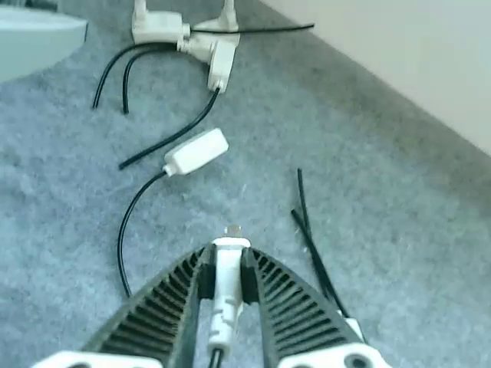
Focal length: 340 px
- From the camera, how far is the white plug at 193,153? No need to be exact. Use a full sentence.
- In this image, the depth of the white plug at 193,153 is roughly 28cm.
- Does the white plug at 193,153 have a width larger than 1cm?
- yes
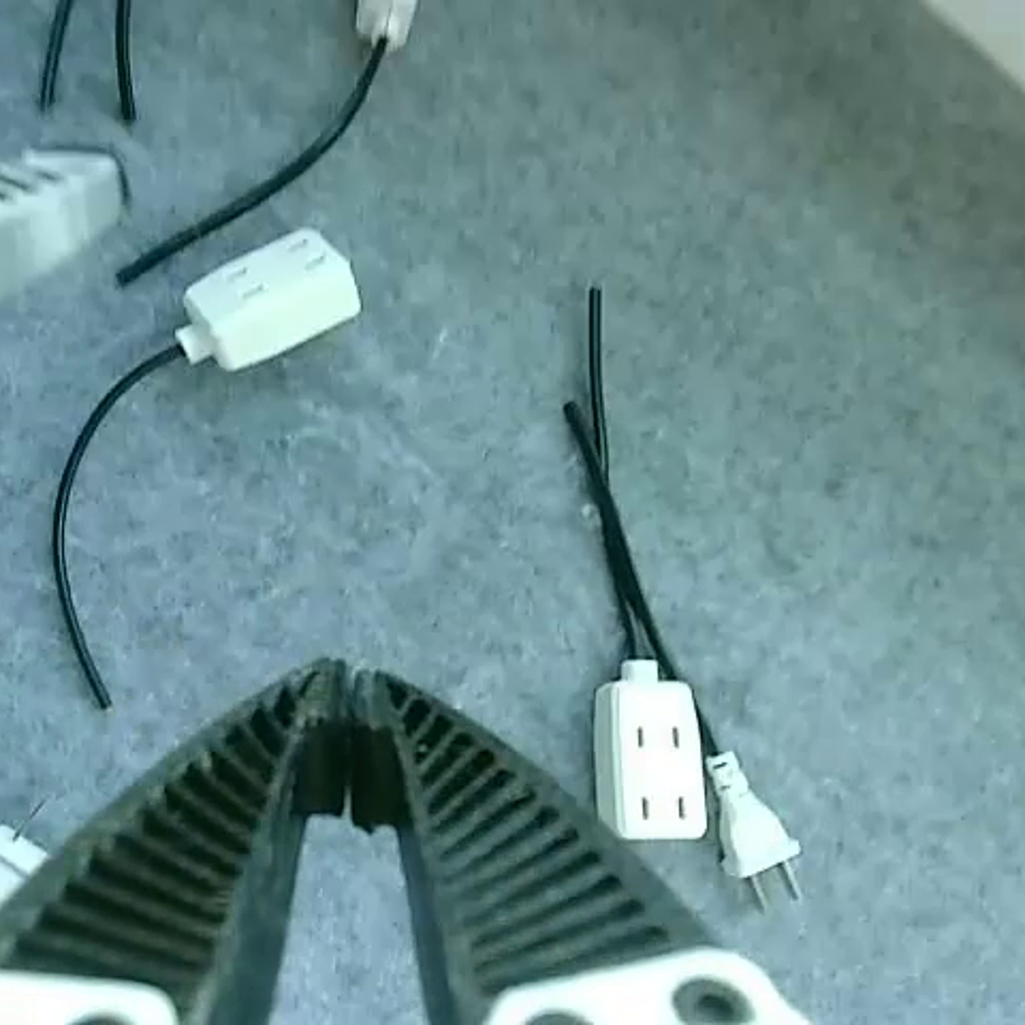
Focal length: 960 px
- From the camera, how far is the white connector at 9,863? No need to be exact. Use a full sentence.
- In this image, the depth of the white connector at 9,863 is roughly 27cm.
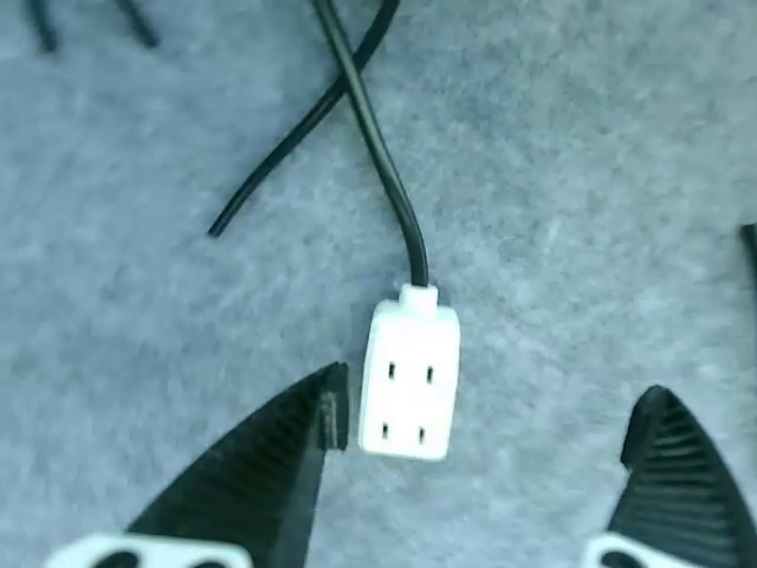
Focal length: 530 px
- From the camera, how far is the white plug at 411,369? No need to be exact. Use a full sentence.
- In this image, the depth of the white plug at 411,369 is roughly 16cm.
